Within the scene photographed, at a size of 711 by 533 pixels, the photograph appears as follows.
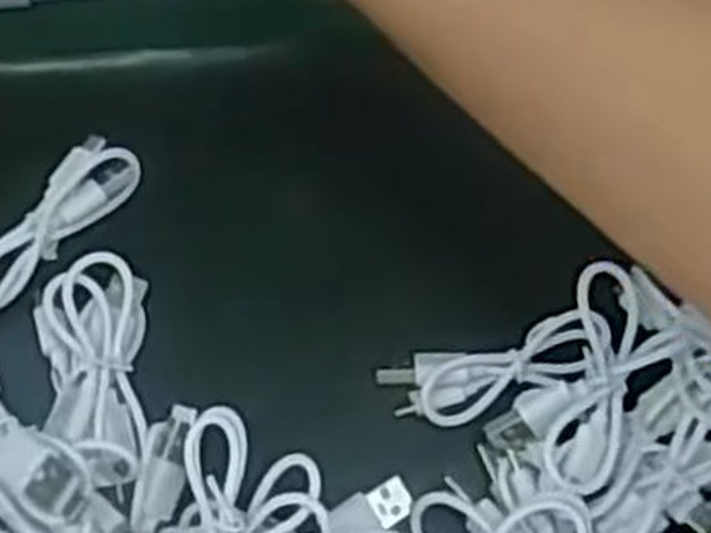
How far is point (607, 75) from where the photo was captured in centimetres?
28.7

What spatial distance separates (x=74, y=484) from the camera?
0.331 meters

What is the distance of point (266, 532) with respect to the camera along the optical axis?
0.356 metres

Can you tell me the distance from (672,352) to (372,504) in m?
0.102

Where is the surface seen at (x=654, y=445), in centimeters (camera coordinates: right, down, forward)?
(8.8, 5.2, 36.9)

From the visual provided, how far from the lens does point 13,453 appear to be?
0.340 meters

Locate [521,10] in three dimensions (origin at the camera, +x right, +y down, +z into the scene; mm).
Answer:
(41, -64, 298)

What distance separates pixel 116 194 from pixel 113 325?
4.9 cm

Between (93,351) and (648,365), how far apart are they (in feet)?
0.562

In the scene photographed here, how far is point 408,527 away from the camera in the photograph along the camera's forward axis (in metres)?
0.373

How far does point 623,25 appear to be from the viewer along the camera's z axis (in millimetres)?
283

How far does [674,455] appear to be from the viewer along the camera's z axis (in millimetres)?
364

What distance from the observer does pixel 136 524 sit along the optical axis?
35.6 cm

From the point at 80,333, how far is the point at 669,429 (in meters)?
0.182

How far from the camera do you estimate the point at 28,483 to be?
33.3 cm

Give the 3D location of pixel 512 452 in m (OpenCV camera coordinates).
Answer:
(0.047, 0.055, 0.373)
